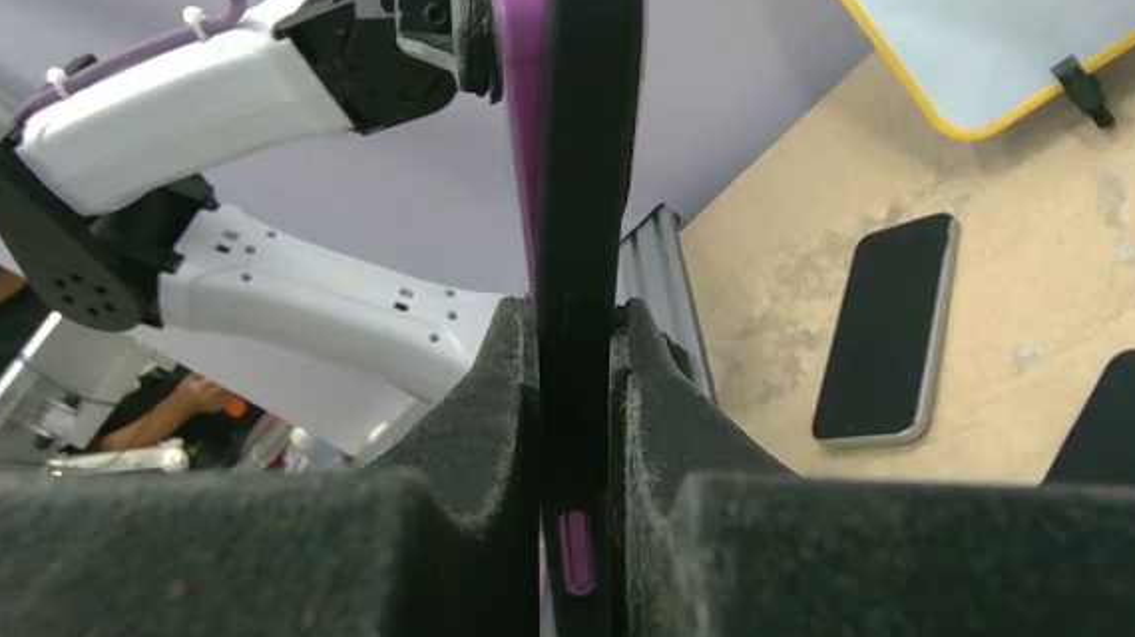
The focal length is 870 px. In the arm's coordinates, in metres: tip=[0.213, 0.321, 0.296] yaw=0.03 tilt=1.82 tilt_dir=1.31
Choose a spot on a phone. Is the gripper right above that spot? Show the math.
Phone: pixel (885, 347)
Going straight down, the gripper lands: below the image
Error right in the image ≈ -0.045 m
Error up in the image ≈ 0.260 m
Image right, in the arm's axes = (cos(yaw), sin(yaw)) = (cos(0.03), sin(0.03)) = (1.000, 0.030)
Image up, in the arm's axes = (-sin(yaw), cos(yaw)) = (-0.030, 1.000)
Move = error right × image right + error up × image up = -0.045 × (1.000, 0.030) + 0.260 × (-0.030, 1.000) = (-0.053, 0.259) m
Goal = tip + move = (0.213, 0.321) + (-0.053, 0.259) = (0.160, 0.580) m
Length of the move = √((-0.053)² + 0.259²) = 0.264 m
Lined up (within 0.02 m)? 0.264 ≥ 0.02, so no
